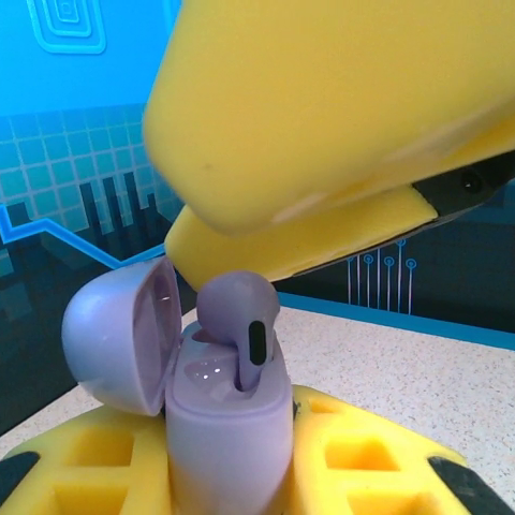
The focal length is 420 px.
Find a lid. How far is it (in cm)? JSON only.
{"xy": [122, 319], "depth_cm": 6.0}
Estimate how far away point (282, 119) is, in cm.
3.5
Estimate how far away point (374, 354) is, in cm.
62.6
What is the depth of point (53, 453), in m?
0.061
